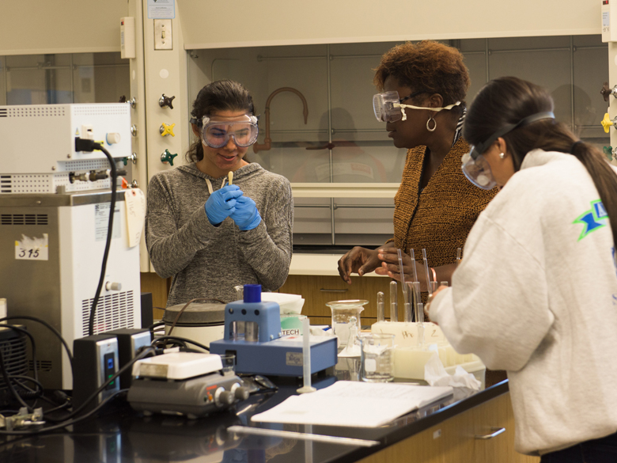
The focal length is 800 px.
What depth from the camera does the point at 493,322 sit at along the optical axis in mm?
1186

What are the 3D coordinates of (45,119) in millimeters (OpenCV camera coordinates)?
(-496, -211, 1558)

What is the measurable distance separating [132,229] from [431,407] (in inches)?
27.8

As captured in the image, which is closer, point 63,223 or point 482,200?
point 63,223

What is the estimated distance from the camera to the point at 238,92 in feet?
7.29

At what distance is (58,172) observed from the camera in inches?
61.1

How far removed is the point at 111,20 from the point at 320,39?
1.00m

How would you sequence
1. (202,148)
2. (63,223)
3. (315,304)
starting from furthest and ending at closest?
(315,304) → (202,148) → (63,223)

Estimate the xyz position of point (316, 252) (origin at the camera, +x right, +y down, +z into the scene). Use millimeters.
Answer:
(41, 98, 3844)

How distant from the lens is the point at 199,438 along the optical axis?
123 centimetres

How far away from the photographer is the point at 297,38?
3.65 m

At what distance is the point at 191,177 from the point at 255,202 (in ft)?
0.71

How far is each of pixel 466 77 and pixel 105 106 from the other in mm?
1039

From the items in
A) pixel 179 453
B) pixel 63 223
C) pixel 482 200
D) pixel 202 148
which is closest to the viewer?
pixel 179 453

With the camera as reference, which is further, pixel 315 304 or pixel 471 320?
pixel 315 304

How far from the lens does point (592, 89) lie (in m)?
3.67

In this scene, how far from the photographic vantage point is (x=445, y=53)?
2.17 metres

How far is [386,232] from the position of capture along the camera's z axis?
13.2ft

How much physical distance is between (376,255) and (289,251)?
0.26 meters

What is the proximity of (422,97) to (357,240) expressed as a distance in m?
1.95

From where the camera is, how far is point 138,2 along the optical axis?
363 centimetres

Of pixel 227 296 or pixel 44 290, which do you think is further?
pixel 227 296

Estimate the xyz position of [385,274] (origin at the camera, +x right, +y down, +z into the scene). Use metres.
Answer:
(0.19, 0.10, 1.92)
